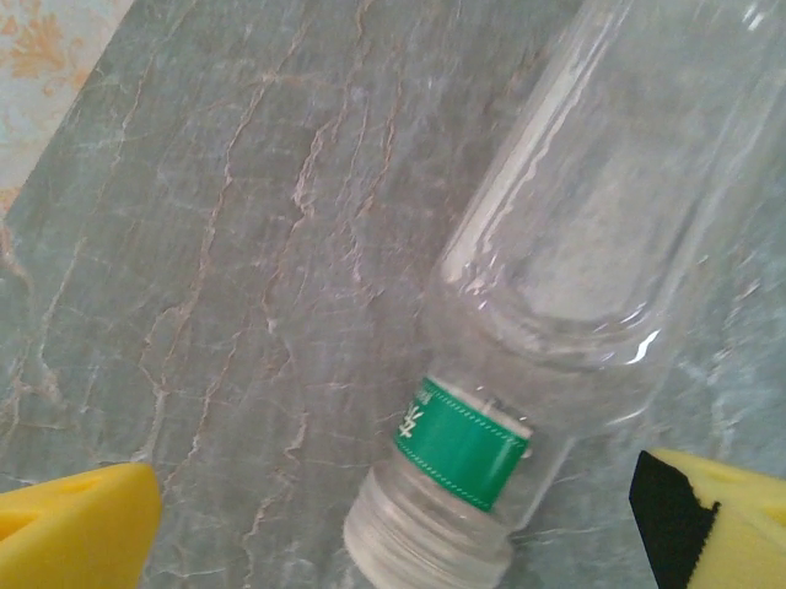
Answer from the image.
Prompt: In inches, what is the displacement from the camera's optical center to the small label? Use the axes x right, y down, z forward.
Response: [0.7, 1.4, 4.3]

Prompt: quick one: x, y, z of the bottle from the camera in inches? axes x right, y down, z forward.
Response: [1.7, -0.2, 4.2]

